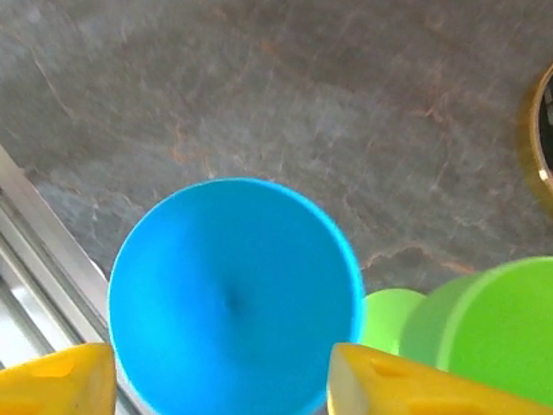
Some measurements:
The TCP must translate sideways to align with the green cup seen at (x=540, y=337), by 5.1 inches to the right.
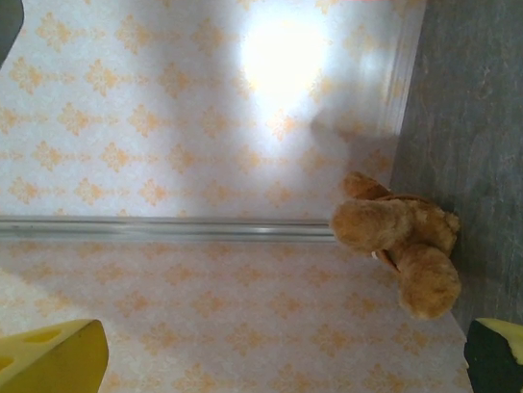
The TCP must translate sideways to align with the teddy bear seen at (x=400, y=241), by 5.9 inches to the right.
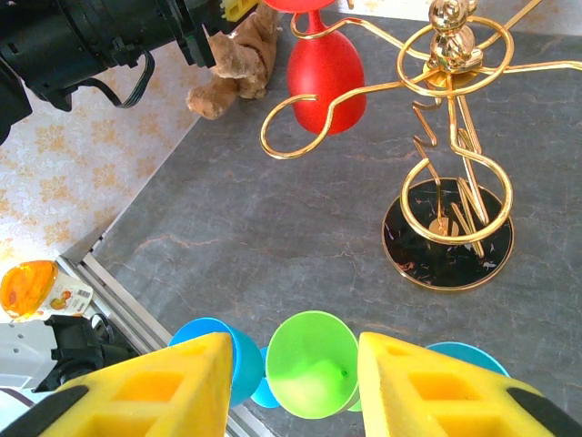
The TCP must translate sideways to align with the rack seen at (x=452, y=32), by 3.5 inches to the right.
